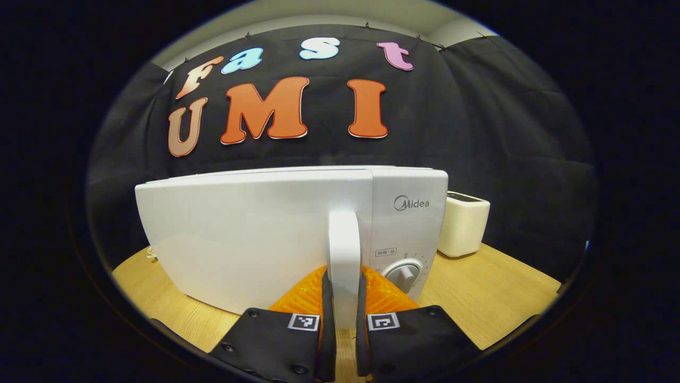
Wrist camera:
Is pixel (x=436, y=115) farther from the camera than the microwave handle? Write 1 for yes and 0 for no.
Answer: 1
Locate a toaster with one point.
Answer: (x=463, y=223)
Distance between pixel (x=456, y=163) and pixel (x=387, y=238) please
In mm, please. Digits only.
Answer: 632
